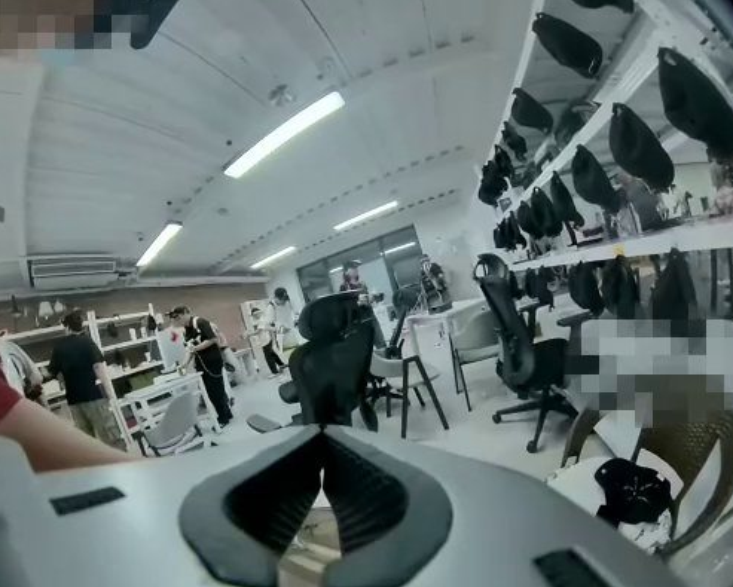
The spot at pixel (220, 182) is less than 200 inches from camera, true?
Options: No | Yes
Yes

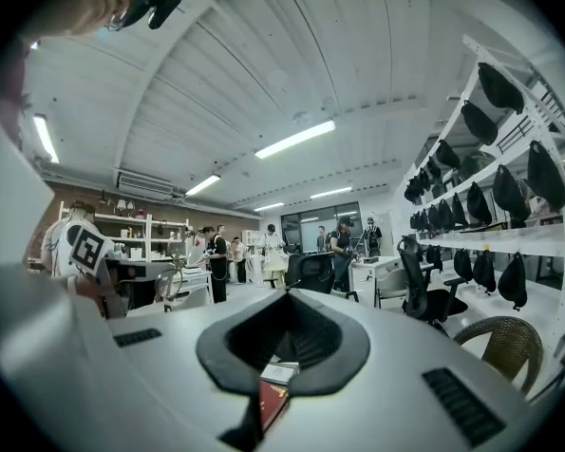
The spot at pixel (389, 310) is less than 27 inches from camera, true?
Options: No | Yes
No

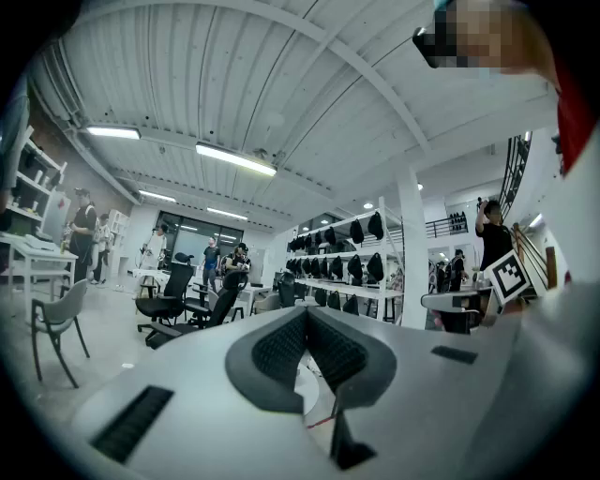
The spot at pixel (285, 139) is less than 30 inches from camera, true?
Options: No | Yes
No

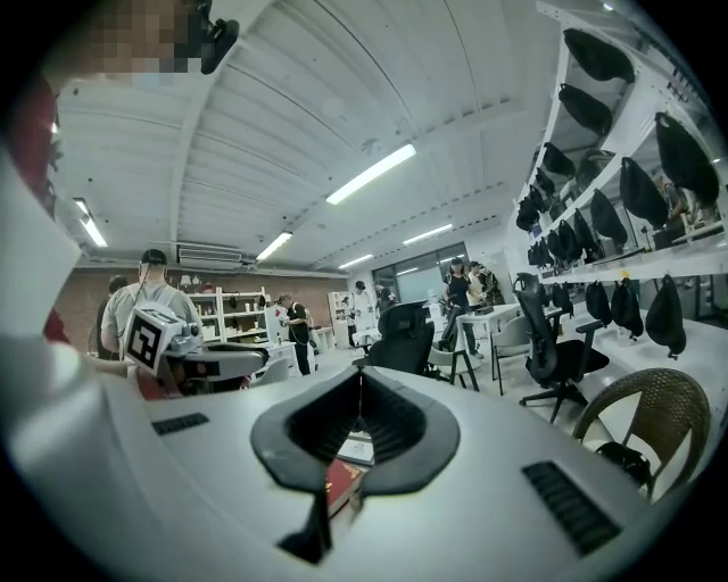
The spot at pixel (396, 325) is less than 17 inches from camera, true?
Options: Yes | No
No

